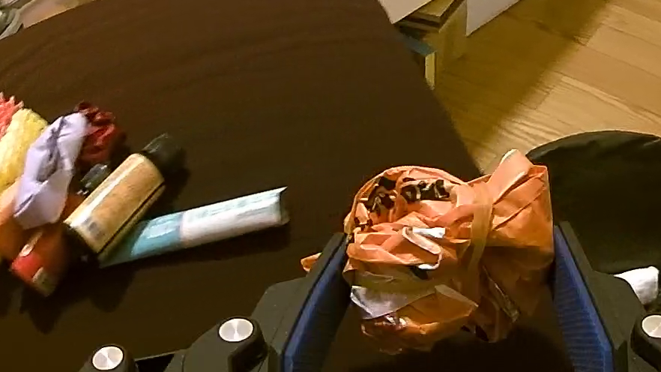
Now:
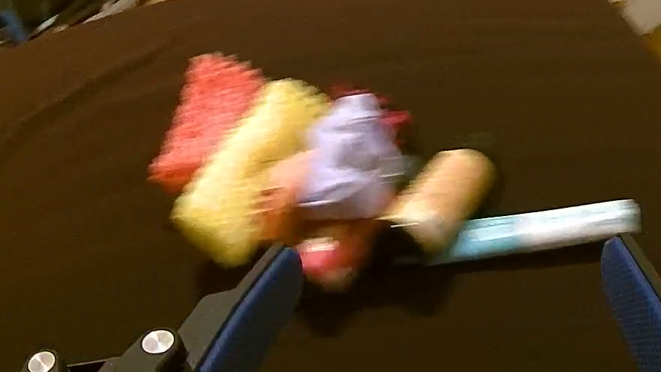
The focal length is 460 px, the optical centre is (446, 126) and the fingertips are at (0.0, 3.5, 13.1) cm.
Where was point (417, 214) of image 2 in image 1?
[82, 217]
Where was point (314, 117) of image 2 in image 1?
[33, 139]
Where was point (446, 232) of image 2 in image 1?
[98, 233]
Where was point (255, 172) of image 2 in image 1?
out of view
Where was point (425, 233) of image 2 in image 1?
[85, 234]
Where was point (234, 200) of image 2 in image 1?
out of view
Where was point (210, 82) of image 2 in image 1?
out of view
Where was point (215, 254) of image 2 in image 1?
out of view
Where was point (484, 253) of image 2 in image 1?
[152, 250]
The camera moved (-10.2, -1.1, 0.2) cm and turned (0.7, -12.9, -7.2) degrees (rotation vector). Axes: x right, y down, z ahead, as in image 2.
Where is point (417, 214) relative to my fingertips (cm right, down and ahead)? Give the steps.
Same point in image 1: (82, 217)
Lens distortion: too large to triangulate
Depth ≈ 16.2 cm
Right of the camera = (x − centre x) × depth / focal length = (417 − 446) × 16.2 / 460 = -1.0 cm
Down from the camera = (y − centre y) × depth / focal length = (214 − 126) × 16.2 / 460 = 3.1 cm
Offset = (right, down, depth) − fingertips = (-1.0, 3.1, 16.2) − (0.0, 3.5, 13.1) = (-1.0, -0.4, 3.1) cm
Between the fingers? no
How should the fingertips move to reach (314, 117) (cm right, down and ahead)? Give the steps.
Same point in image 1: (33, 139)
Lens distortion: too large to triangulate
Depth ≈ 20.3 cm
Right of the camera ≈ -6.0 cm
Down from the camera ≈ -0.4 cm
Offset = (right, down, depth) − fingertips = (-6.0, -0.4, 20.3) − (0.0, 3.5, 13.1) = (-6.0, -3.9, 7.2) cm
Between the fingers? no
